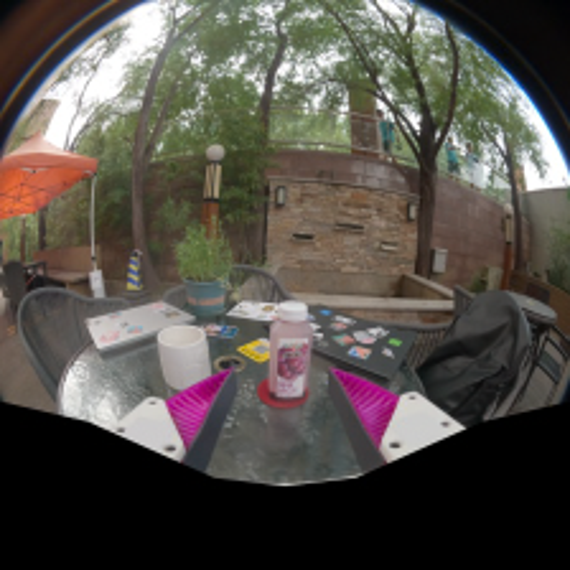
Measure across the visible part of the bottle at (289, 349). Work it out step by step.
Physical size ≈ 5.5 cm
Edges: (271, 349), (309, 349)
Size in the image = 309 - 271 = 38 px
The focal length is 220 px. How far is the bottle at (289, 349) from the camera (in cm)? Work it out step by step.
Depth = focal length · physical size / size in the image = 220 · 5.5 / 38 = 31.8 cm
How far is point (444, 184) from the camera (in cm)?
269.7
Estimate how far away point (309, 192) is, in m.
2.970
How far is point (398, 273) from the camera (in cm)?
321.4
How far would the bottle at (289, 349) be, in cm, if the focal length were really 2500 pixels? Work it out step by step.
Depth = focal length · physical size / size in the image = 2500 · 5.5 / 38 = 361.8 cm
